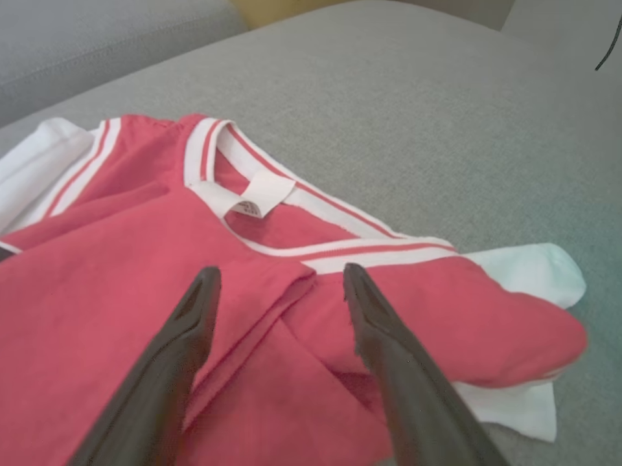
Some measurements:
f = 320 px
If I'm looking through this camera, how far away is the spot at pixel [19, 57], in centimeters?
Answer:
Somewhere near 37.9 cm.
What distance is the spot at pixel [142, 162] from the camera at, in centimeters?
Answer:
Estimated at 16.3 cm.
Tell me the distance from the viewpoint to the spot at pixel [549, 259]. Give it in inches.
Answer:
I'd estimate 7.1 in.
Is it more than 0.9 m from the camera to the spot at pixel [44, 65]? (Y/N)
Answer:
N.
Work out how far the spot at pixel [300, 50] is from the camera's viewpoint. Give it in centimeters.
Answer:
Somewhere near 35.9 cm.
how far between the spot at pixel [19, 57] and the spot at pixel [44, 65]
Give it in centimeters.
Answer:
approx 3.4 cm
